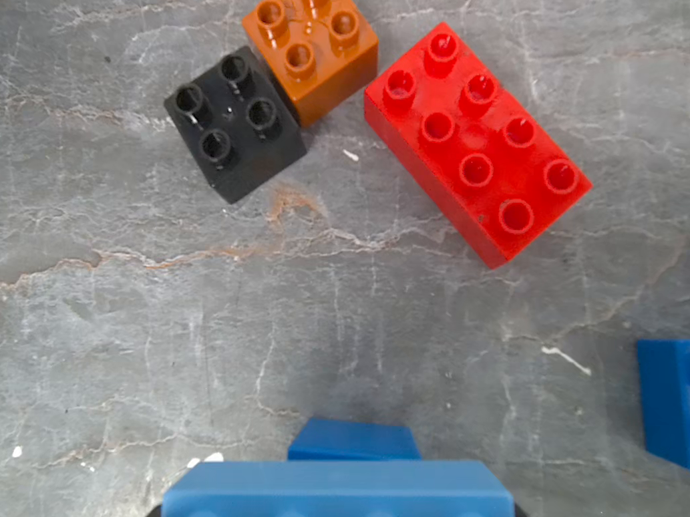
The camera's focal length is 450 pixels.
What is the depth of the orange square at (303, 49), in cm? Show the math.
Actual span ≈ 3.0 cm
Endpoints: (272, 72), (358, 12)
Span in pixels = √((358 − 272)² + (72 − 12)²) = 105 px
Depth = focal length × actual span ÷ span in pixels = 450 × 3.0 ÷ 105 = 12.9 cm
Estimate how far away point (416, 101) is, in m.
0.133
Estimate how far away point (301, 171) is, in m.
0.153
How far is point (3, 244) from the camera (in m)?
0.158
